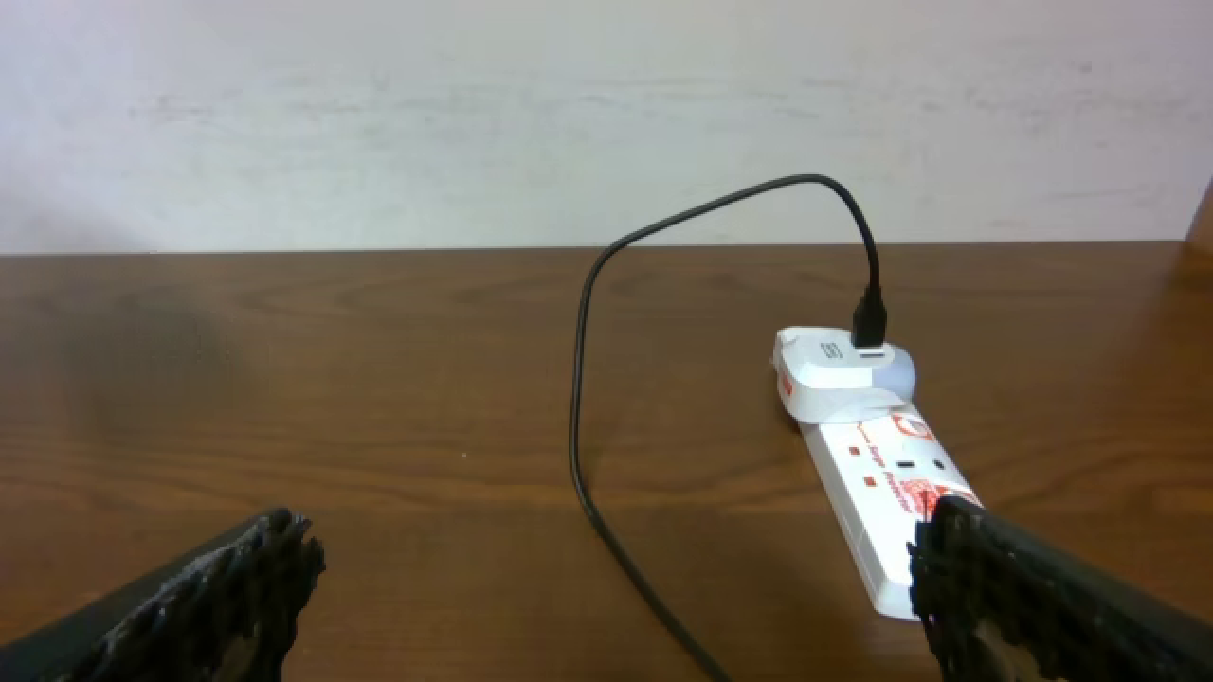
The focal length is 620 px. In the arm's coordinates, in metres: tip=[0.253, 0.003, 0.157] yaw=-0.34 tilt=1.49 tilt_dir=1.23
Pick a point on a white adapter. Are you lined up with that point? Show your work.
White adapter: at (844, 385)
Going straight down, the gripper lands: below the image
Gap right in the image ≈ 0.123 m
Gap up in the image ≈ 0.209 m
Image right, in the arm's axes = (cos(yaw), sin(yaw)) = (cos(-0.34), sin(-0.34)) = (0.943, -0.333)
Image up, in the arm's axes = (-sin(yaw), cos(yaw)) = (0.333, 0.943)
Move = gap right × image right + gap up × image up = 0.123 × (0.943, -0.333) + 0.209 × (0.333, 0.943) = (0.186, 0.156) m
New position = tip + move = (0.253, 0.003) + (0.186, 0.156) = (0.439, 0.159) m
Distance to move = √(0.186² + 0.156²) = 0.243 m
Lined up (within 0.02 m)? 0.243 ≥ 0.02, so no
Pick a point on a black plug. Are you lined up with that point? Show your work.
Black plug: at (869, 321)
Going straight down, the gripper lands: below the image
Gap right in the image ≈ 0.142 m
Gap up in the image ≈ 0.235 m
Image right, in the arm's axes = (cos(yaw), sin(yaw)) = (cos(-0.34), sin(-0.34)) = (0.943, -0.333)
Image up, in the arm's axes = (-sin(yaw), cos(yaw)) = (0.333, 0.943)
Move = gap right × image right + gap up × image up = 0.142 × (0.943, -0.333) + 0.235 × (0.333, 0.943) = (0.212, 0.174) m
New position = tip + move = (0.253, 0.003) + (0.212, 0.174) = (0.465, 0.177) m
Distance to move = √(0.212² + 0.174²) = 0.274 m
Lined up (within 0.02 m)? 0.274 ≥ 0.02, so no
